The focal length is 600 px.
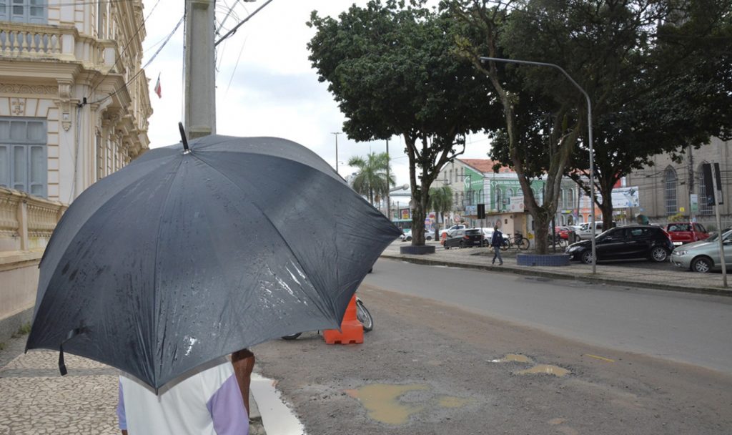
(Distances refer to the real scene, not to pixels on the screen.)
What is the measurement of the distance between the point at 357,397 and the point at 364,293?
8.82 meters

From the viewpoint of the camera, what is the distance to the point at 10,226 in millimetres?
9102

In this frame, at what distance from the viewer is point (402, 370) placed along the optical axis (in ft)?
22.8

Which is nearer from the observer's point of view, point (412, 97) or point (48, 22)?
point (48, 22)

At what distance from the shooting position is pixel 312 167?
8.77ft

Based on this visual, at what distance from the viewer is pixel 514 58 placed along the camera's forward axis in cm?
2197

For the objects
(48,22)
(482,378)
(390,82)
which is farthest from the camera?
(390,82)

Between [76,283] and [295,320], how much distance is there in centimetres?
83

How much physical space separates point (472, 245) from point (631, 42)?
922 inches

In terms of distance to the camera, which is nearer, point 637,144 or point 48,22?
point 48,22

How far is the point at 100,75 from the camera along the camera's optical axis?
586 inches

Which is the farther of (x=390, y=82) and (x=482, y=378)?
(x=390, y=82)

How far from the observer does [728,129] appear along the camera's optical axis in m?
26.6

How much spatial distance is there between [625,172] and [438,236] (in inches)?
1137

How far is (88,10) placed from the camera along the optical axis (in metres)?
15.0

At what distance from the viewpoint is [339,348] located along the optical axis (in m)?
8.35

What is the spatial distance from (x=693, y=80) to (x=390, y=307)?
19073mm

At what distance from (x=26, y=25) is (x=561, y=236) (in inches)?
1481

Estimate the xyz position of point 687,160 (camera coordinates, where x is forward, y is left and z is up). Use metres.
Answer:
(49.41, -26.44, 4.68)

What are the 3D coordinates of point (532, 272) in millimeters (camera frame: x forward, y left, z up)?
(20969, -5829, -1910)

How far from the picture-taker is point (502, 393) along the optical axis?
19.2 feet

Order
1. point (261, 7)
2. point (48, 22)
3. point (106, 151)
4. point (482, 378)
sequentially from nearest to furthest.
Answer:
1. point (482, 378)
2. point (261, 7)
3. point (48, 22)
4. point (106, 151)

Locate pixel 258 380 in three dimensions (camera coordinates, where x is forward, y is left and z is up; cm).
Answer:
(678, 121, -184)
